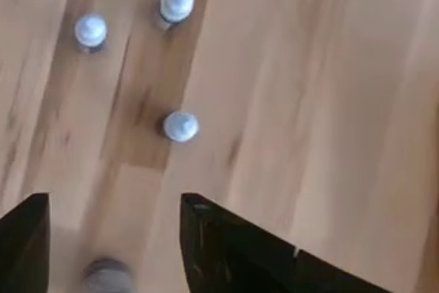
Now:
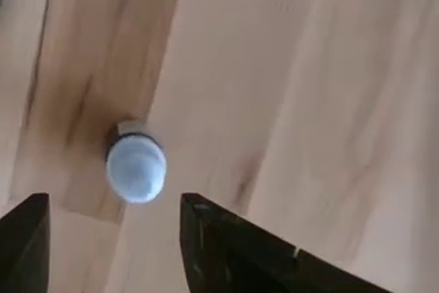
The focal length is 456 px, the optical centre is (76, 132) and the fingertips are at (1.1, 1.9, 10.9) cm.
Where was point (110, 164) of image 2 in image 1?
[159, 137]
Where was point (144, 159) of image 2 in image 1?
[179, 134]
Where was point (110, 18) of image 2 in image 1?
[160, 56]
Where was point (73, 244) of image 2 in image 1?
[135, 186]
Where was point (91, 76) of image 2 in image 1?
[149, 87]
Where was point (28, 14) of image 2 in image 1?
[116, 52]
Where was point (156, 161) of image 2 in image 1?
[186, 135]
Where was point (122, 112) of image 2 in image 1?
[166, 108]
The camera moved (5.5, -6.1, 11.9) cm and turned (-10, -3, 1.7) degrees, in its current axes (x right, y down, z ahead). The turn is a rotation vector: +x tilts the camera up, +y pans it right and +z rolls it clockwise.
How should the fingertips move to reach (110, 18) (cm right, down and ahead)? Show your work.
Match in image 1: (160, 56)
Lens distortion: small
With the camera's turn undone = (160, 56) rotated by (10, 3, -1.7) degrees = (186, -34)
Shift in x = 186 − 110 = 76 px
Pixels from centre = 186 − 76 = 110 px
Depth = (focal length × move right − pixels from centre × move ahead) / shift = (456 × 5.5 − 110 × 11.9) / 76 = (2508 − 1309) / 76 = 1199 / 76 = 15.8 cm
Right of the camera = (x − centre x) × depth / focal length = (110 − 76) × 15.8 / 456 = 1.2 cm
Down from the camera = (y − centre y) × depth / focal length = (18 − 132) × 15.8 / 456 = -4.0 cm
Offset = (right, down, depth) − fingertips = (1.2, -4.0, 15.8) − (1.1, 1.9, 10.9) = (0.1, -5.9, 4.9) cm
Is that point where the fingertips would close? no
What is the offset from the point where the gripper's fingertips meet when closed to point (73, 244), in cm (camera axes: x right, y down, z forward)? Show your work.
Match in image 1: (135, 186)
Lens distortion: small
With the camera's turn undone = (135, 186) rotated by (10, 3, -1.7) degrees = (160, 104)
Shift in y = 104 − 244 = -140 px
Pixels from centre = 104 − 132 = -28 px
Depth = (focal length × move down − pixels from centre × move ahead) / shift = (456 × (-6.1) − (-28) × 11.9) / (-140) = (-2781.6 − (-333.2)) / (-140) = -2448.4 / (-140) = 17.5 cm
Right of the camera = (x − centre x) × depth / focal length = (73 − 76) × 17.5 / 456 = -0.1 cm
Down from the camera = (y − centre y) × depth / focal length = (244 − 132) × 17.5 / 456 = 4.3 cm
Offset = (right, down, depth) − fingertips = (-0.1, 4.3, 17.5) − (1.1, 1.9, 10.9) = (-1.2, 2.4, 6.6) cm
Is that point where the fingertips would close? no
